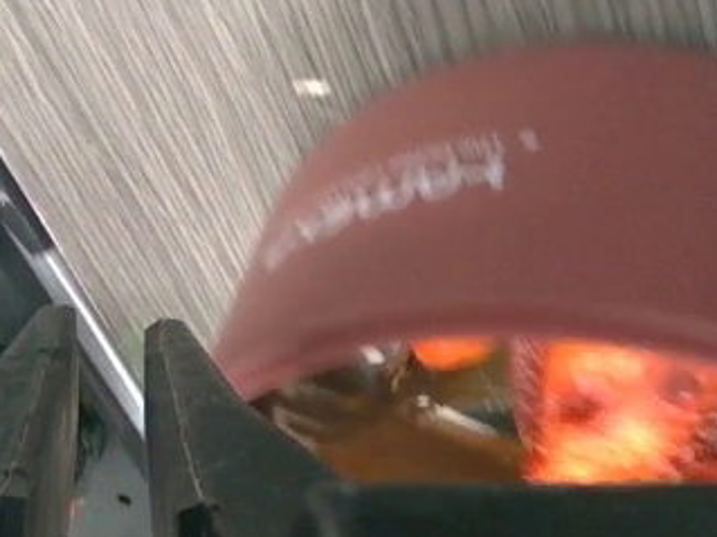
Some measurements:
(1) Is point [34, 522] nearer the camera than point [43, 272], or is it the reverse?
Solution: point [34, 522]
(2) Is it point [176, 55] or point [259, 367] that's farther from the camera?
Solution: point [176, 55]
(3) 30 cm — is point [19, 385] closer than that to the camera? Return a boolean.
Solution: true
